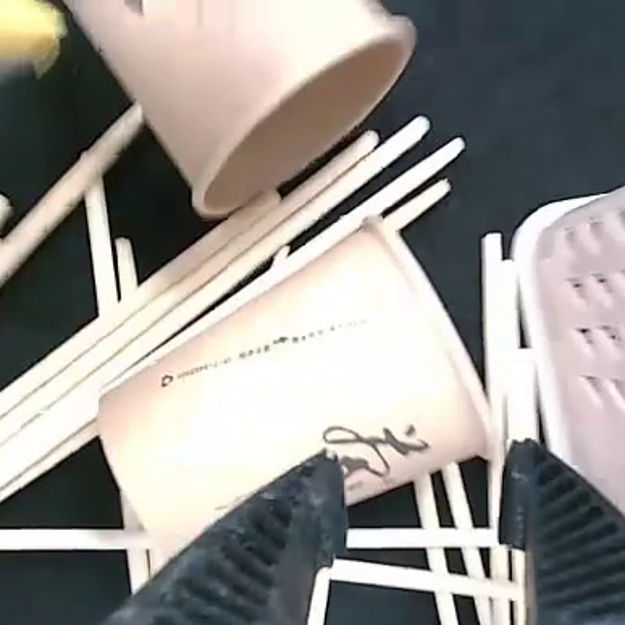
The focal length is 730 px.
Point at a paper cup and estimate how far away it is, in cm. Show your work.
Position in the image: (341, 359)
Opposite edges: (123, 489), (451, 325)
Size in pixels = √((451 − 123)² + (489 − 325)²) = 367 px
True size ≈ 9.1 cm
Distance = focal length × true size / size in pixels = 730 × 9.1 / 367 = 18.1 cm
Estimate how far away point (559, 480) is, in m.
0.128
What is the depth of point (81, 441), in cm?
22.8
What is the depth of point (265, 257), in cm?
23.5
